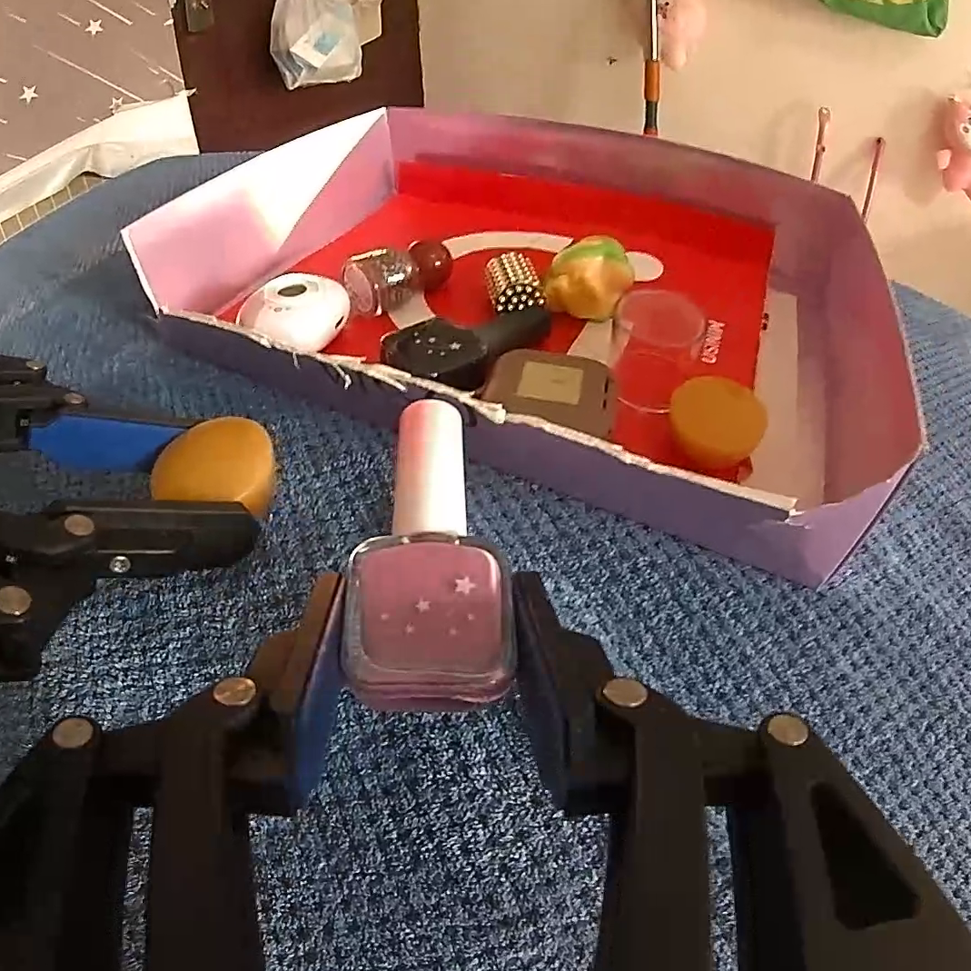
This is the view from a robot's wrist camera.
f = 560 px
Find the depth of the tray. Give it in cm.
14.1 centimeters.
How far from the tray at pixel (880, 381) is the pink nail polish bottle at pixel (428, 617)? Give it in cm.
16.6 centimeters.
In the real world, how wide is the pale pink cap? Give it in cm.
1.7 centimeters.
